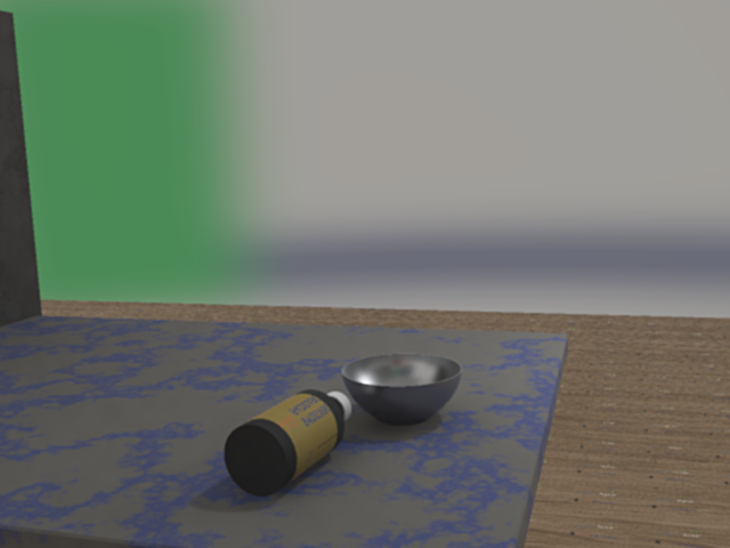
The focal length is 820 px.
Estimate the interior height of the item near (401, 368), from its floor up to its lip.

4.3 cm

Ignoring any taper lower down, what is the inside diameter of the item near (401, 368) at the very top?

11.8 cm

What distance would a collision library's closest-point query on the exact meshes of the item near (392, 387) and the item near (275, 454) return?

2.0 cm

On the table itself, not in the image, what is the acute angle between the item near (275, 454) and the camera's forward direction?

26 deg

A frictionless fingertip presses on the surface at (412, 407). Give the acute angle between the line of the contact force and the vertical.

57 deg

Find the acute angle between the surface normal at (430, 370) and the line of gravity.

67 deg

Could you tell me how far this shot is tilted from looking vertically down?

81 deg

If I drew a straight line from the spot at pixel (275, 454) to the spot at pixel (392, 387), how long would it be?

16.1 cm

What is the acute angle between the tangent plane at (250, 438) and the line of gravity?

0 deg

